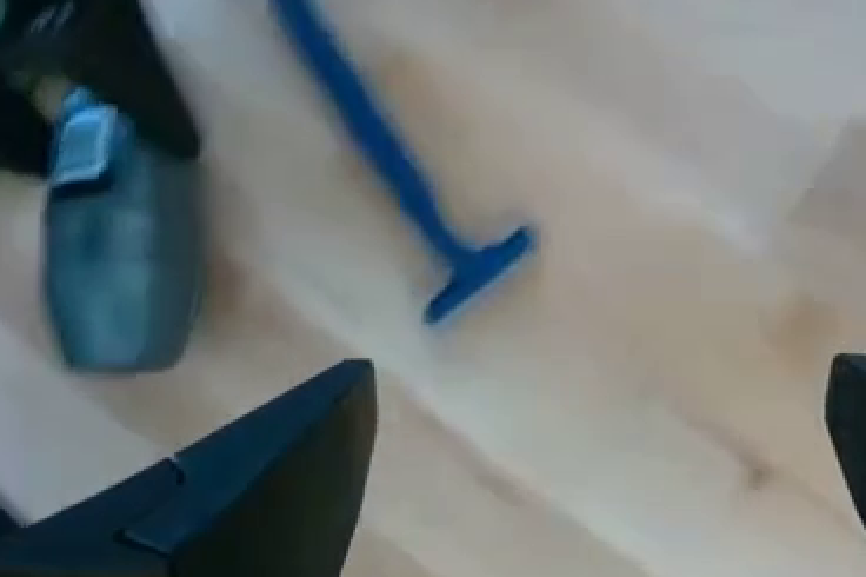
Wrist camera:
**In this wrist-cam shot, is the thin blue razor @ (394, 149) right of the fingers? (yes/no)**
no

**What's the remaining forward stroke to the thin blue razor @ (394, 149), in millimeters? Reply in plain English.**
Moving straight along its axis, the tool tip reaches the level of the thin blue razor @ (394, 149) after 122 millimeters.

